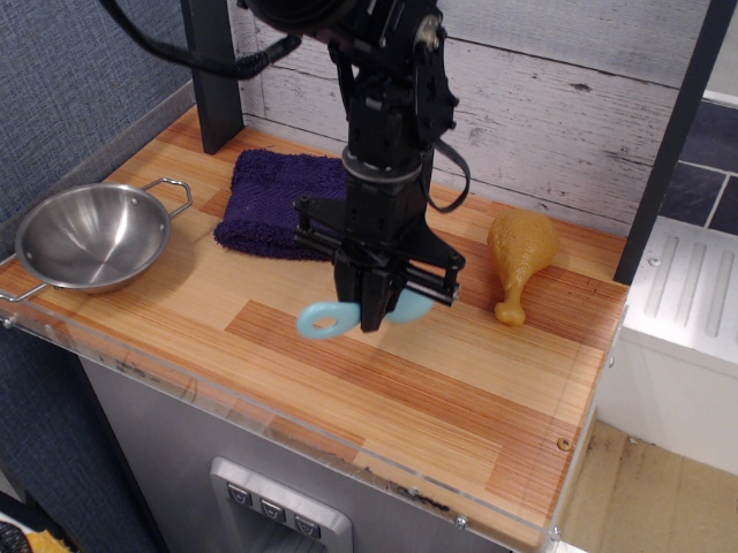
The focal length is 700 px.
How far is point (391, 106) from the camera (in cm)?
31.5
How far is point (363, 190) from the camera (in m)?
0.350
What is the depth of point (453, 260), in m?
0.359
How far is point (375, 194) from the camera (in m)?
0.347
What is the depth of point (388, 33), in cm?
26.5
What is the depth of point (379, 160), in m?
0.334
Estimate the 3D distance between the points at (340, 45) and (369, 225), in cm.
11.5
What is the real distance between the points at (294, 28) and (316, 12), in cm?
1.0
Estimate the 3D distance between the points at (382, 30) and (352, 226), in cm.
12.4
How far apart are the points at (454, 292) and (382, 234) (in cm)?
5.0
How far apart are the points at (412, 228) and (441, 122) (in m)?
0.065
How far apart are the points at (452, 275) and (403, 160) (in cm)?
6.9
